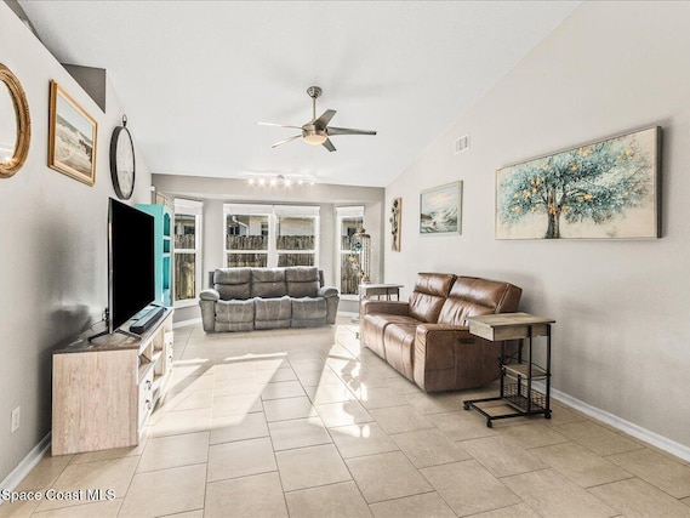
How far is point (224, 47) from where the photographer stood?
3132mm

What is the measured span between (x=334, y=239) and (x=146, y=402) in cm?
517

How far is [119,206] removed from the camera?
2.53m

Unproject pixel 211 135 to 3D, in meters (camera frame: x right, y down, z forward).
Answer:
(-1.66, -1.54, 4.64)

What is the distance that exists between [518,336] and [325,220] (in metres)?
5.05

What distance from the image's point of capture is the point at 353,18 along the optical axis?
2.95 meters

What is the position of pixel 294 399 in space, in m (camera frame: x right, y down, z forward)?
(-0.43, 1.19, 3.15)

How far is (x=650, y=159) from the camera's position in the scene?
2.51m

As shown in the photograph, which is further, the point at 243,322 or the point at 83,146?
the point at 243,322

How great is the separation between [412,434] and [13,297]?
2.51m

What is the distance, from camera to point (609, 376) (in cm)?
283

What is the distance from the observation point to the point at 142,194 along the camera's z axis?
5088 mm

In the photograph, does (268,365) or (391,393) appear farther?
(268,365)

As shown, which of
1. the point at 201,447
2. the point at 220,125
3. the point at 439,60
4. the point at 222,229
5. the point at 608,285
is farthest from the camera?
the point at 222,229

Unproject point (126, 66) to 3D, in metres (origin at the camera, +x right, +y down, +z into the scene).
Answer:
(-1.88, -1.66, 3.19)

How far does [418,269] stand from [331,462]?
3.73 metres

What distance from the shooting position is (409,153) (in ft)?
18.1

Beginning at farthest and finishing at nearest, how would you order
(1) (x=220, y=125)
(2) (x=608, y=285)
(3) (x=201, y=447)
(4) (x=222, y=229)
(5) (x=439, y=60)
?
(4) (x=222, y=229) > (1) (x=220, y=125) > (5) (x=439, y=60) > (2) (x=608, y=285) > (3) (x=201, y=447)

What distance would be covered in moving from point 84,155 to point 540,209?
3.79 m

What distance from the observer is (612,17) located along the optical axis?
9.13 feet

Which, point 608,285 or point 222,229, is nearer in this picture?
point 608,285

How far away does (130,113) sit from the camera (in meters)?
3.99

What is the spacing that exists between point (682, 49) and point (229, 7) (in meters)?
3.03
